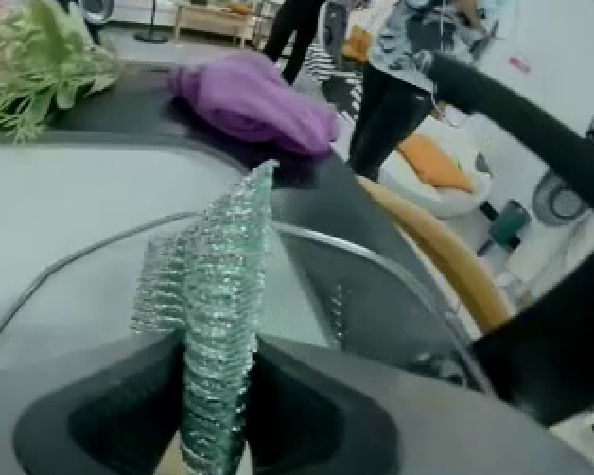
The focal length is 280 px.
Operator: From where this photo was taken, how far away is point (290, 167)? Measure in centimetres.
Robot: 22.3 cm
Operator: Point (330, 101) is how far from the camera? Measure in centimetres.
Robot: 267.2 cm
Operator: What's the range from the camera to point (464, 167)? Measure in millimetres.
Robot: 1827 mm
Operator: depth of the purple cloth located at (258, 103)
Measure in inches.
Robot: 7.9 in
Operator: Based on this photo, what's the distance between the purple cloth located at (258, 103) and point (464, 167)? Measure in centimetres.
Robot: 202.2 cm
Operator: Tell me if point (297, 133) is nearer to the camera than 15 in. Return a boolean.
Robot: True
